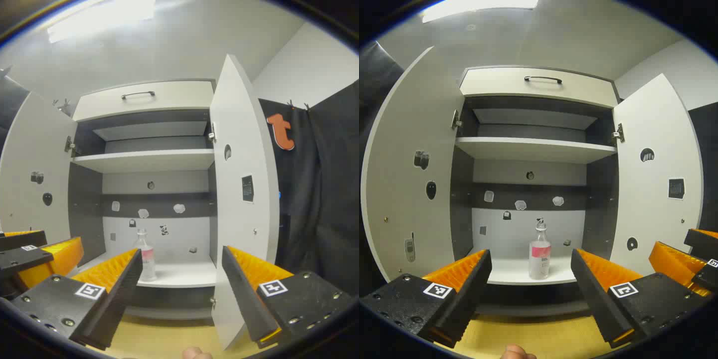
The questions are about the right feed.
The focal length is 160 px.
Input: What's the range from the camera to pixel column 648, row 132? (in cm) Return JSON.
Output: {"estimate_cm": 30.7}
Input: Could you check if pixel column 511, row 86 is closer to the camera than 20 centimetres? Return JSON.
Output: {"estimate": false}
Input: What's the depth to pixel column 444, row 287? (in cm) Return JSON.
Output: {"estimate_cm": 6.1}
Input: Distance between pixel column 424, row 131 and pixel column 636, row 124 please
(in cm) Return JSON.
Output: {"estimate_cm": 49.8}
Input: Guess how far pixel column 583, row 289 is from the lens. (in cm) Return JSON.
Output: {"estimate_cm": 9.4}
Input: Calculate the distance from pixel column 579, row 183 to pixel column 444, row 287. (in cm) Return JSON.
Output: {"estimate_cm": 67.1}
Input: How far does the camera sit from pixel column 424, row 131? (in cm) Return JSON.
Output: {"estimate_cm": 23.1}
